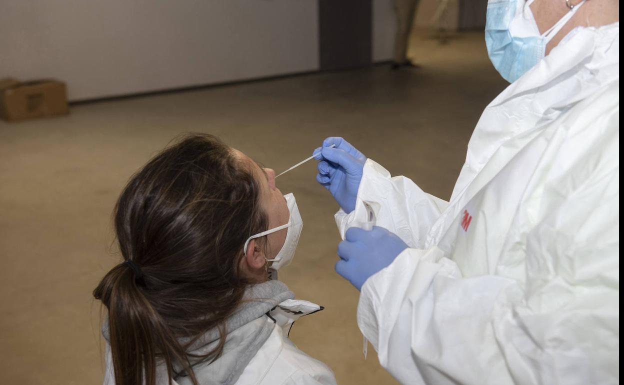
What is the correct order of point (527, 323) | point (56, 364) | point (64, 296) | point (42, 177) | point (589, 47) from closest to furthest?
point (527, 323) → point (589, 47) → point (56, 364) → point (64, 296) → point (42, 177)

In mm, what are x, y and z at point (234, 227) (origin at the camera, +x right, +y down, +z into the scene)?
(-143, 65, 1056)

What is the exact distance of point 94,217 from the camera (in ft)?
9.92

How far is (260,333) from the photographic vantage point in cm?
104

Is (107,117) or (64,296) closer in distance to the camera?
(64,296)

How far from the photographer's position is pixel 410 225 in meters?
1.27

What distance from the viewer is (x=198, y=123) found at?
15.3 feet

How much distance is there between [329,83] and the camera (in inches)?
252

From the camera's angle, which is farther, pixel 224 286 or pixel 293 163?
pixel 293 163

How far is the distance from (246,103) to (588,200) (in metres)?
4.86

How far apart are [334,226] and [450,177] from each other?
99cm

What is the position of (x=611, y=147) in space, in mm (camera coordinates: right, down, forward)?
(405, -61, 772)

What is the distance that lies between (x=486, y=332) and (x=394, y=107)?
4612mm

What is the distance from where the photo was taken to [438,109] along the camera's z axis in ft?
17.1

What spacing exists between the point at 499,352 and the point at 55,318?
1.89m

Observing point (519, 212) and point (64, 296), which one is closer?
point (519, 212)

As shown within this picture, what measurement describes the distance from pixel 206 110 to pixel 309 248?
109 inches

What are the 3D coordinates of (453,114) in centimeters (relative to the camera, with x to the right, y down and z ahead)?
(125, -69, 504)

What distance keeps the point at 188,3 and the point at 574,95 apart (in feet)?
17.7

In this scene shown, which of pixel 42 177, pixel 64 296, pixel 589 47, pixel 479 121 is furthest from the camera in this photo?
pixel 42 177

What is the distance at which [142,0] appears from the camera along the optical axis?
5.48m

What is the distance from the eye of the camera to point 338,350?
2035mm

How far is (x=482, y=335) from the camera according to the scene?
822 mm
